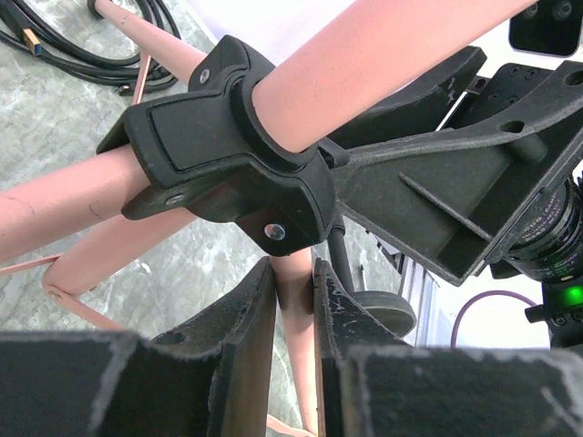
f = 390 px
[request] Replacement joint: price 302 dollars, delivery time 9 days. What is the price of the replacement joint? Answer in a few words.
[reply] 302 dollars
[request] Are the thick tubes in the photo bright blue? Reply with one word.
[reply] No
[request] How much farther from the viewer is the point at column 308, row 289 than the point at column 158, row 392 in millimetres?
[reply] ~87 millimetres
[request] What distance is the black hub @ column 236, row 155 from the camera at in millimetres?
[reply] ~87 millimetres
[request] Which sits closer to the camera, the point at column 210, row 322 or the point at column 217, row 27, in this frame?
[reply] the point at column 210, row 322
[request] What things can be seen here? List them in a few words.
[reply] Pink tubes, black joint, black bracket, cables, gripper fingers
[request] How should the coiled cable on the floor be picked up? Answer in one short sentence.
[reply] Grip the coil gently around several strands and lift slowly so it doesn't snag.
